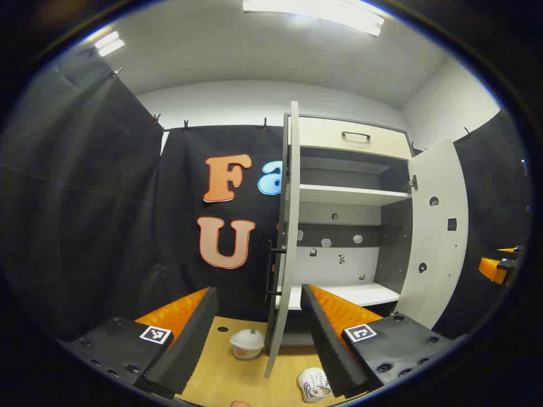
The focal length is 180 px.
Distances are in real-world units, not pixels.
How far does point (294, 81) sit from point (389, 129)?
7.236ft

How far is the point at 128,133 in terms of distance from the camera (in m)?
0.693

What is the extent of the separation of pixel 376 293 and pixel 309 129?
0.837m

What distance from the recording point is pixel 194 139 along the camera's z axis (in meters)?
1.172

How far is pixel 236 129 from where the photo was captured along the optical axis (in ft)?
3.984

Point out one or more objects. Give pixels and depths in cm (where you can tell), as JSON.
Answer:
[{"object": "white shoe cabinet", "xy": [347, 198], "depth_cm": 72.8}, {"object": "white lidded bowl", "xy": [246, 343]}]

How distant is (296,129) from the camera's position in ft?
1.195

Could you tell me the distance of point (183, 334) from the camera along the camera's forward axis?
66 mm

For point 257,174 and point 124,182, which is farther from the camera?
point 257,174

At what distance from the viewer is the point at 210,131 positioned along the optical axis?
1207 mm

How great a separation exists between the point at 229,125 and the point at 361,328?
1.426 m

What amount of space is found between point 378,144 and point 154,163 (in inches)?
51.33

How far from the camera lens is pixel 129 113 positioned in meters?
0.662

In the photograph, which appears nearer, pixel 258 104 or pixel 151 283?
pixel 151 283

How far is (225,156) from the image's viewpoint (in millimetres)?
1131

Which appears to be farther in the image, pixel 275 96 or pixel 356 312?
pixel 275 96

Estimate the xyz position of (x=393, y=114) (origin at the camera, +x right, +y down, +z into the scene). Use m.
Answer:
(1.955, -1.578, 2.032)

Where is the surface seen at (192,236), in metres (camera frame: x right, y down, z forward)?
(-0.481, 0.230, 1.009)
